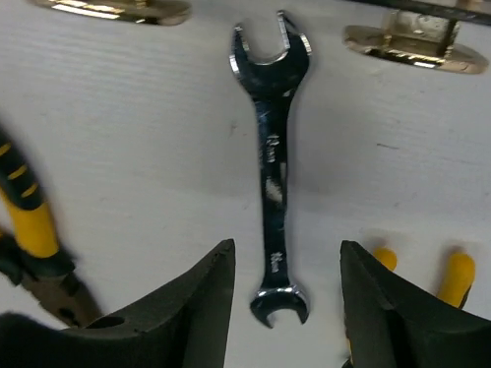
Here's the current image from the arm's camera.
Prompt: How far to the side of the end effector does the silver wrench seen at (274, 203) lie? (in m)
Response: 0.005 meters left

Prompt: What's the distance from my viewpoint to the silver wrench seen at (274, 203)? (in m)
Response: 0.166 meters

